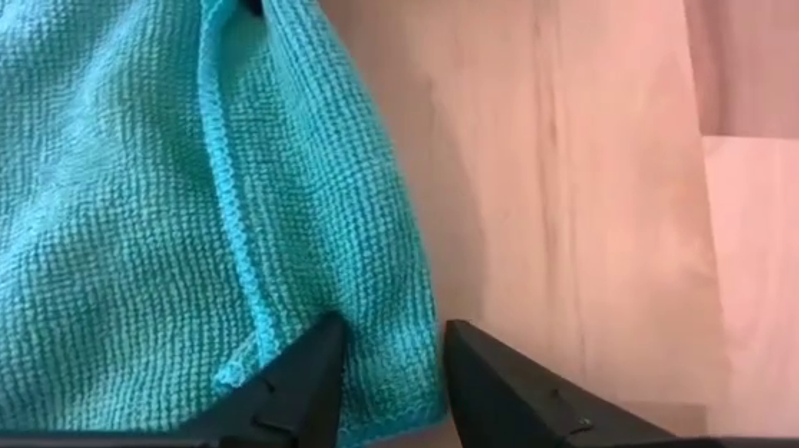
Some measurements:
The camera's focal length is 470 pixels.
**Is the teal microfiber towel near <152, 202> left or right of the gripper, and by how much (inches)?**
Left 2.2 inches

